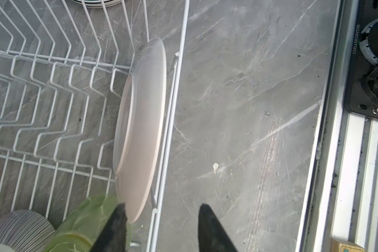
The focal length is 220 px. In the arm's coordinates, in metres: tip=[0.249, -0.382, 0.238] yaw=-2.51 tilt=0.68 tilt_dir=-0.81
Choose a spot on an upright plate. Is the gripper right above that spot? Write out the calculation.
Upright plate: at (142, 118)
Spot straight below the gripper: (176, 166)
Error right in the picture: about -0.023 m
Error up in the picture: about 0.049 m
Picture right, in the arm's axes = (cos(yaw), sin(yaw)) = (cos(-2.51), sin(-2.51)) = (-0.807, -0.590)
Picture up, in the arm's axes = (-sin(yaw), cos(yaw)) = (0.590, -0.807)
Move = error right * picture right + error up * picture up = -0.023 * (-0.807, -0.590) + 0.049 * (0.590, -0.807) = (0.047, -0.026) m
Goal = tip + move = (0.249, -0.382) + (0.047, -0.026) = (0.296, -0.408) m
Length of the move = sqrt(0.047^2 + (-0.026)^2) = 0.054 m
Lined up (within 0.02 m)? 0.054 >= 0.02, so no
